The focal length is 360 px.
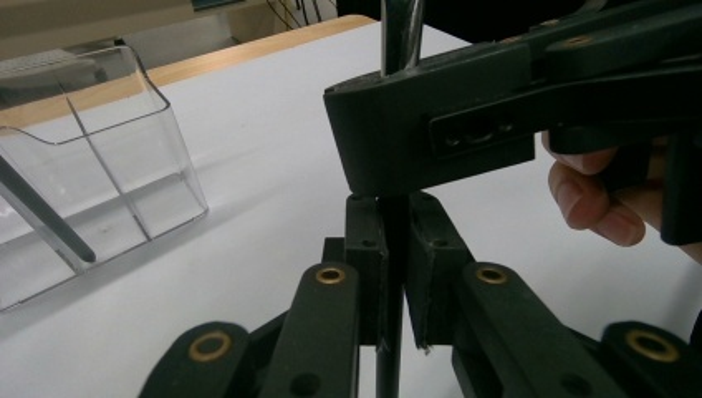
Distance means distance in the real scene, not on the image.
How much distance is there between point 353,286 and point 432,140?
0.031 meters

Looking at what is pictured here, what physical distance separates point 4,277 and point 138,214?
0.227ft

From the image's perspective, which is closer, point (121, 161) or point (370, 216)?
point (370, 216)

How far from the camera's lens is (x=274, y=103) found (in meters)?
0.362

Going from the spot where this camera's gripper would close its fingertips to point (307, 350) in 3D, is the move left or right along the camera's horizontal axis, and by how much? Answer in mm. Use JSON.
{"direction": "left", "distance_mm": 16}

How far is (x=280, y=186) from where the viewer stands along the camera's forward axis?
0.277 meters

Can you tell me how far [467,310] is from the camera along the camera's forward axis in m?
0.068

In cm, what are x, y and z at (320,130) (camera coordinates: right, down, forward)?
(-2.9, -6.3, 33.1)

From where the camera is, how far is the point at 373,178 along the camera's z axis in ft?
0.211

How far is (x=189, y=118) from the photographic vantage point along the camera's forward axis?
34.0 centimetres

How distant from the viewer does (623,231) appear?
0.402 feet

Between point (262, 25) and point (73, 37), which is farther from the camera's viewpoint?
point (262, 25)

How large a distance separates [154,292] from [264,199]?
94 mm

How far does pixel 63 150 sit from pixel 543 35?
0.673ft

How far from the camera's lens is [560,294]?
21.5 centimetres

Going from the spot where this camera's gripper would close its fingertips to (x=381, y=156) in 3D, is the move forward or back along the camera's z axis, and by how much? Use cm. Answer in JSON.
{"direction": "back", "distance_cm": 5.2}

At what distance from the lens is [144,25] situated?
124.8 cm

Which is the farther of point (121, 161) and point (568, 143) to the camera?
point (121, 161)

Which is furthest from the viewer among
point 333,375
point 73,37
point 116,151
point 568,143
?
point 73,37

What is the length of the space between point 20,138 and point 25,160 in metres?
0.011

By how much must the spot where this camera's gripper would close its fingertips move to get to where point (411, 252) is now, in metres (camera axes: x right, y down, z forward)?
(0.005, 0.006, -0.026)

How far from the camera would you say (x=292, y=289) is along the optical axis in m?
0.215

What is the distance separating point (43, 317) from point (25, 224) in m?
0.057

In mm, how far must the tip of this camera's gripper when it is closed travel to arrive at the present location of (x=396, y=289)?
25

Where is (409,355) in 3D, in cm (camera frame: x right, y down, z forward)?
(3.0, 8.2, 18.9)

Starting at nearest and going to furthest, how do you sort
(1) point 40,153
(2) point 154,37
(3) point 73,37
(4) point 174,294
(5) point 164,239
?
(1) point 40,153 < (4) point 174,294 < (5) point 164,239 < (3) point 73,37 < (2) point 154,37

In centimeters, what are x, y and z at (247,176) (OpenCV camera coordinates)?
(-8.3, -1.8, 28.5)
